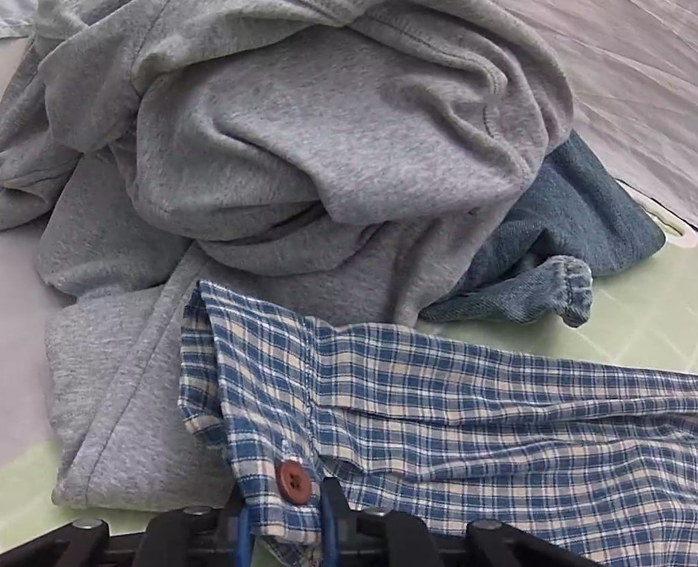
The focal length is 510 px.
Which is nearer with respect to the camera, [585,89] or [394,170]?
[394,170]

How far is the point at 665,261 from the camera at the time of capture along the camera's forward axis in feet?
1.03

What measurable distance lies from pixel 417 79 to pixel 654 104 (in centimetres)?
30.4

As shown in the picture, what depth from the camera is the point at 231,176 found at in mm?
181

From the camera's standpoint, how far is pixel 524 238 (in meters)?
0.25

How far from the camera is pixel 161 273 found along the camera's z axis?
0.23m

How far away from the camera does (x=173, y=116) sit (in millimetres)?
186

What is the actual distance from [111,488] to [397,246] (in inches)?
5.91

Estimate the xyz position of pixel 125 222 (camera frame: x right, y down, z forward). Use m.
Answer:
(-0.110, -0.034, 0.236)

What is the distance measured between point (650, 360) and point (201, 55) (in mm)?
261

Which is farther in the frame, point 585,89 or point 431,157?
point 585,89

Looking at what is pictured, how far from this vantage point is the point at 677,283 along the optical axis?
30.0cm

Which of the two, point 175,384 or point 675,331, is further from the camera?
point 675,331

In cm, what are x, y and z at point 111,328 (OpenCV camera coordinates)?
(-10.2, 1.7, 20.0)

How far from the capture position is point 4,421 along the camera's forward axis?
0.18m

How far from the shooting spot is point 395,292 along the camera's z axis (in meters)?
0.22

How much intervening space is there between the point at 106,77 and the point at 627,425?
0.881 feet
